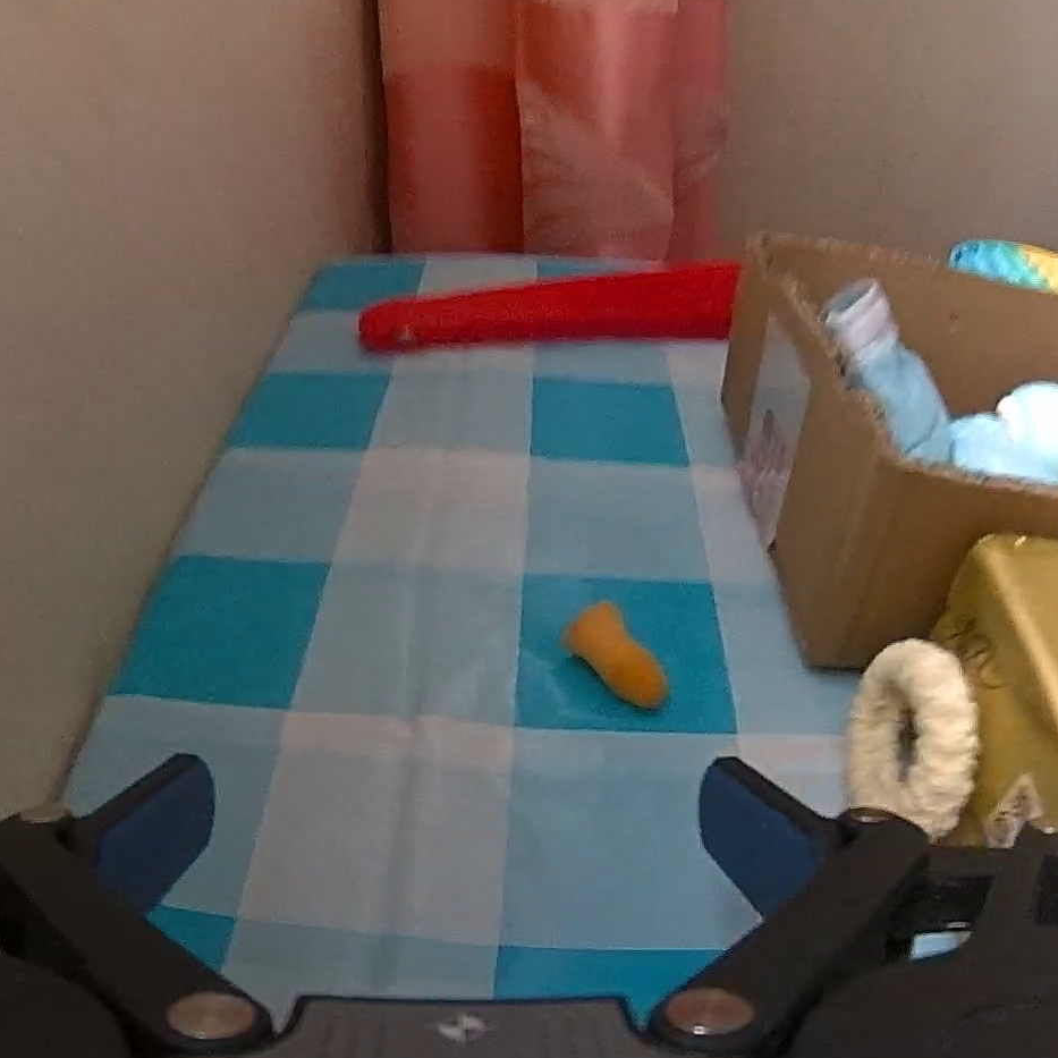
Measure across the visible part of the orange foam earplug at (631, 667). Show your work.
Real size ≈ 3.1 cm
Endpoints: (578, 615), (665, 701)
Apparent size = sqrt((665 - 578)^2 + (701 - 615)^2) = 122 px
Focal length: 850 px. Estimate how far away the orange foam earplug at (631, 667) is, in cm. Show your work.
Distance from the camera = focal length * real size / apparent size = 850 * 3.1 / 122 = 21.6 cm
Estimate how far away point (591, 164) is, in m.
0.44
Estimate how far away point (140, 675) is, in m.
0.22
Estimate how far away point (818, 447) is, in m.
0.20
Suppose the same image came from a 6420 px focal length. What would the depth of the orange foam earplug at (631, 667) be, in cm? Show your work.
Distance from the camera = focal length * real size / apparent size = 6420 * 3.1 / 122 = 163.1 cm
